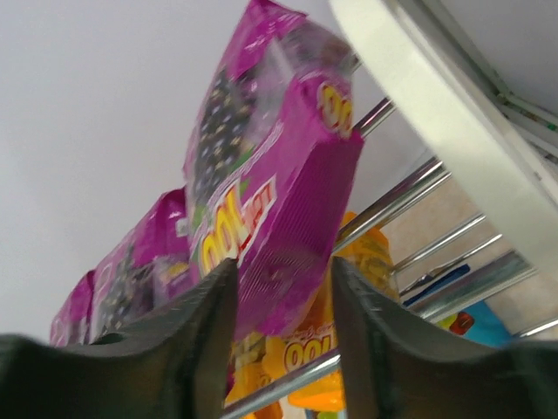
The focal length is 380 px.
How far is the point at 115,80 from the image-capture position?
446 mm

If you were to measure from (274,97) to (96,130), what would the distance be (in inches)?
15.39

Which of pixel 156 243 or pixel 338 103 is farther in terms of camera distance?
pixel 156 243

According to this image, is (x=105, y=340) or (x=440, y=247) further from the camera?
(x=440, y=247)

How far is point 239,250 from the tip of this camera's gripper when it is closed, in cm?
1.9

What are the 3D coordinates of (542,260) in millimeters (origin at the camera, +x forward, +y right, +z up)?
(113, 82, -16)

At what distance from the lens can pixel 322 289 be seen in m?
0.36

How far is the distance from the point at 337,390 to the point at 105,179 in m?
0.40

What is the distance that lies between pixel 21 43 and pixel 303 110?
41.0 centimetres

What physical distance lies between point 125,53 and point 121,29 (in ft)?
0.08

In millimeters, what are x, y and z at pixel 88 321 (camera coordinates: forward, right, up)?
(312, -155, -92)

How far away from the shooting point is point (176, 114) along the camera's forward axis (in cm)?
48.9

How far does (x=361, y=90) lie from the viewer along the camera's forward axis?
1.778 ft

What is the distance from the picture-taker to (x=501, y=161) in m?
0.11

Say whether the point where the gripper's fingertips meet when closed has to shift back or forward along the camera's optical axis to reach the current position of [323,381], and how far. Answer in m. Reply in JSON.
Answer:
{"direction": "forward", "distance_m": 0.179}

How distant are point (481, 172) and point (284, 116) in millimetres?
73

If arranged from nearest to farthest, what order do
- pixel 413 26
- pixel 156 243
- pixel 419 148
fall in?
pixel 413 26 < pixel 156 243 < pixel 419 148

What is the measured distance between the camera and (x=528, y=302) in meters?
0.43

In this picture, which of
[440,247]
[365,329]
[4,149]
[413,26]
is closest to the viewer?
[365,329]

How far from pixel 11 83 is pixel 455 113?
18.75 inches

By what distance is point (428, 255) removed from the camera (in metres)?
0.54

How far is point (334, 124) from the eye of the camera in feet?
0.43

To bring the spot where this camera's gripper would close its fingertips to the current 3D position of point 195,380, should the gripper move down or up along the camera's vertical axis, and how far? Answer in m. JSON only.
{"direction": "down", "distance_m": 0.021}

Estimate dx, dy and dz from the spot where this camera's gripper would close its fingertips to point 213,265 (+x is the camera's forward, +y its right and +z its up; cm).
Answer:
(1.8, -3.1, -0.3)

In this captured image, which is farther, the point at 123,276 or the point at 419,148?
the point at 419,148

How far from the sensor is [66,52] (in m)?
0.42

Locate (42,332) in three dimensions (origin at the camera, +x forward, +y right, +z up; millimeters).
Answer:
(650, -401, -208)
